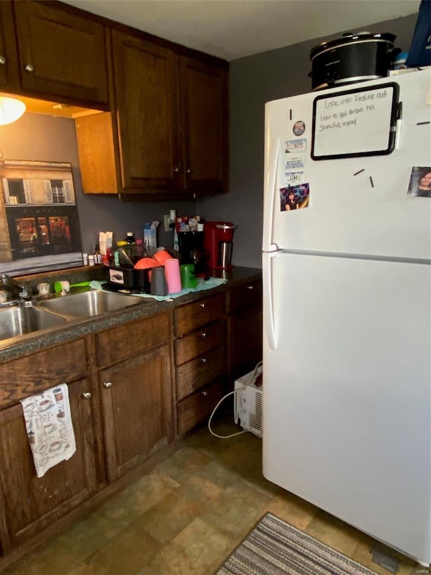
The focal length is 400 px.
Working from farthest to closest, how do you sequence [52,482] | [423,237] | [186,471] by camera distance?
[186,471] → [52,482] → [423,237]

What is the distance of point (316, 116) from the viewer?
1.42 metres

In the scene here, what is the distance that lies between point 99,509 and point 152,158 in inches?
70.2

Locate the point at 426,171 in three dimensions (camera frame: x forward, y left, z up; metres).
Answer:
(1.23, -0.65, 0.36)

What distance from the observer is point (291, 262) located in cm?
158

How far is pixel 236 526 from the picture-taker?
173 cm

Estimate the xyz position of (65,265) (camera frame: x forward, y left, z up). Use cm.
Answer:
(226, 85, 13)

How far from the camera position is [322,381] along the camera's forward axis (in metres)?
1.58

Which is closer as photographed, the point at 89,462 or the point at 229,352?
the point at 89,462

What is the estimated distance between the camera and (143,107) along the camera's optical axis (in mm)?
2125

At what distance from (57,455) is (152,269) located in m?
0.93

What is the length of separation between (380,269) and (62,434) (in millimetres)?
1357

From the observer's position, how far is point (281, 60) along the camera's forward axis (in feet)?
7.82

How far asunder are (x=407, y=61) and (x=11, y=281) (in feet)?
6.18

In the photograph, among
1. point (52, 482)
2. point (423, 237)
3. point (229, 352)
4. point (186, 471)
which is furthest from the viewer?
point (229, 352)

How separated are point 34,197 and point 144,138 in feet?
2.15

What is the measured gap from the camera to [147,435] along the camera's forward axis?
2.00 metres

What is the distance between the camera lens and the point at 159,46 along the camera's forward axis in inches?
84.8

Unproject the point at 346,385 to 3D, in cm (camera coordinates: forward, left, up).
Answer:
(152, -50, -37)

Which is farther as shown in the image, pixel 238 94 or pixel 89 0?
pixel 238 94

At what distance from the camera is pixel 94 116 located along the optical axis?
2.09m

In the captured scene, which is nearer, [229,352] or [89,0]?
[89,0]

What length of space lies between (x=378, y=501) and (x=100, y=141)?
6.84 ft
